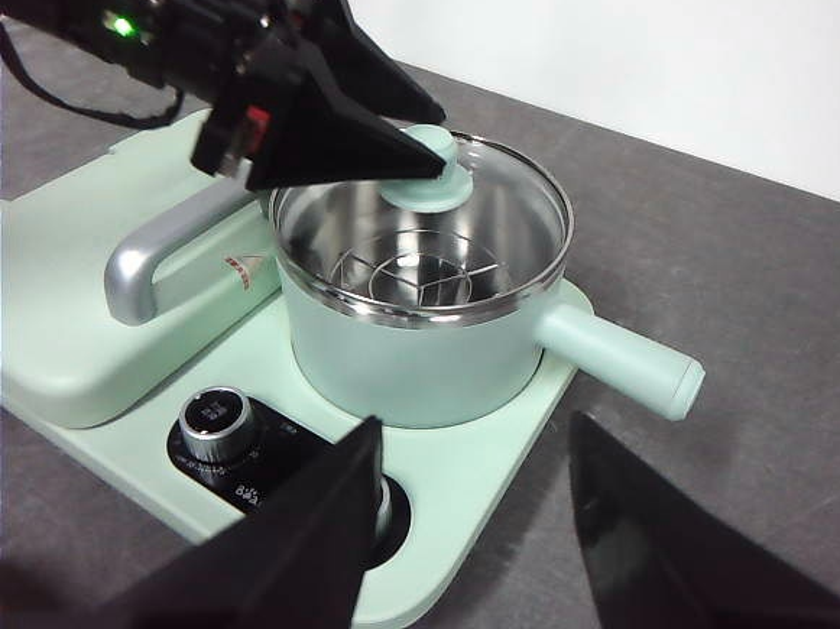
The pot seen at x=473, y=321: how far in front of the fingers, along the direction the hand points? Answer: Around 0.168 m to go.
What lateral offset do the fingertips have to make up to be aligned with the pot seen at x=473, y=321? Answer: About 0.001 m left, I think.
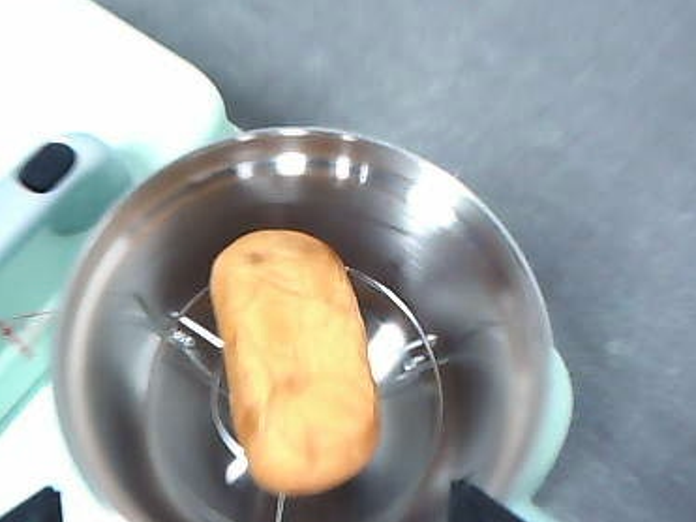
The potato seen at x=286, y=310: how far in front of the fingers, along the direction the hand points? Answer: Around 0.146 m to go.
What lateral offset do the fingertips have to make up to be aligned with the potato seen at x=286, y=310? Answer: About 0.010 m right, I think.
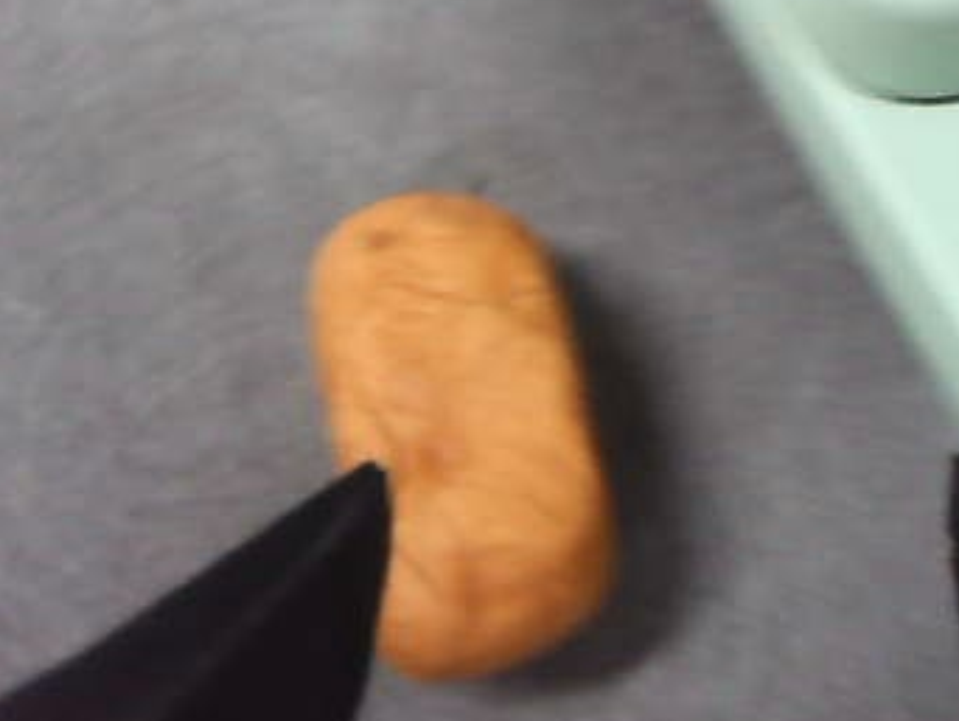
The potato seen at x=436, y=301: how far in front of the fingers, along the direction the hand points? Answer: Around 0.104 m to go.
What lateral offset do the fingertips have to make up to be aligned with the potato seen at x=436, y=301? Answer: About 0.043 m left, I think.
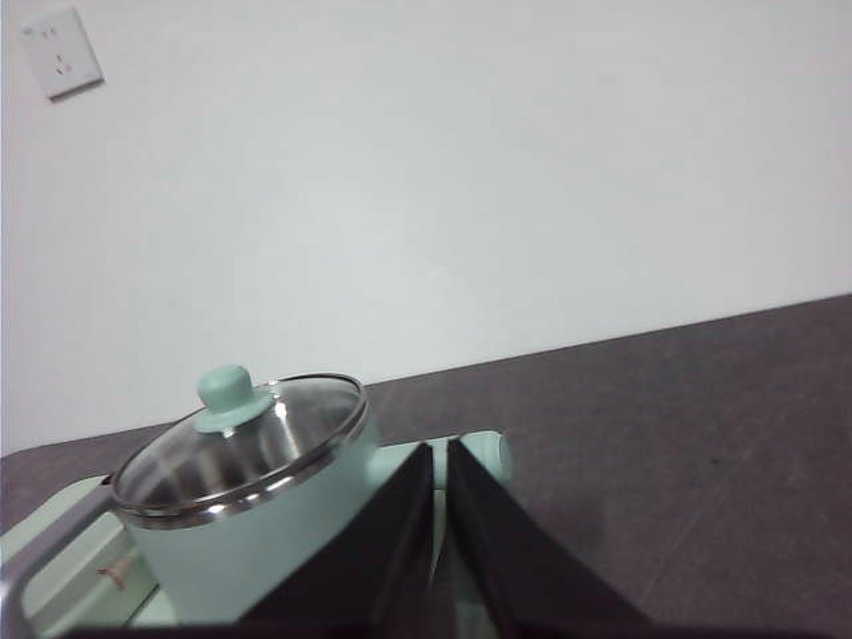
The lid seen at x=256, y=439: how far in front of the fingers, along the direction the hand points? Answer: Around 0.203 m to go.
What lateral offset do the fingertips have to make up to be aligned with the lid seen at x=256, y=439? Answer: About 0.108 m left, I think.
